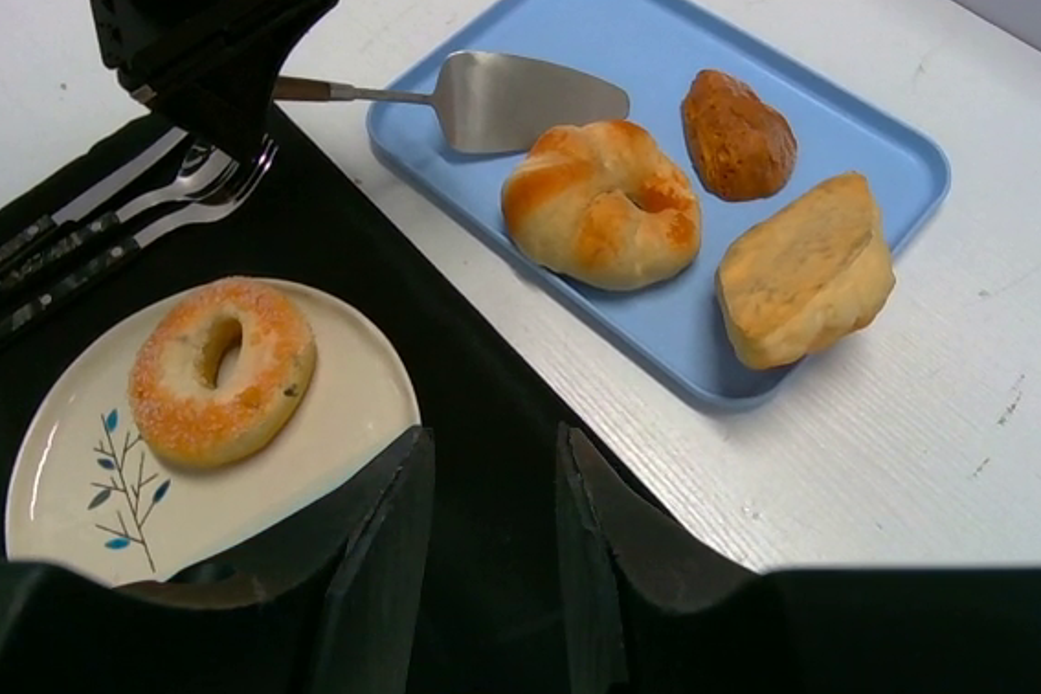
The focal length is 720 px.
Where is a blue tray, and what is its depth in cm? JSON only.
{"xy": [586, 13], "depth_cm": 49.5}
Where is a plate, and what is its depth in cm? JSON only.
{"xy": [96, 505], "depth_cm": 35.2}
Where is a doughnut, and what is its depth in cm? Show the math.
Pixel: (199, 419)
Edge pixels: (154, 451), (288, 298)
Size in the image = sqrt((288 - 154)^2 + (451 - 298)^2) = 203 px
Actual size ≈ 9.6 cm
Depth = focal length * actual size / size in the image = 720 * 9.6 / 203 = 34.0 cm
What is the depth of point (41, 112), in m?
0.48
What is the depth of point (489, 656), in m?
0.31
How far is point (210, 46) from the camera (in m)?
0.30
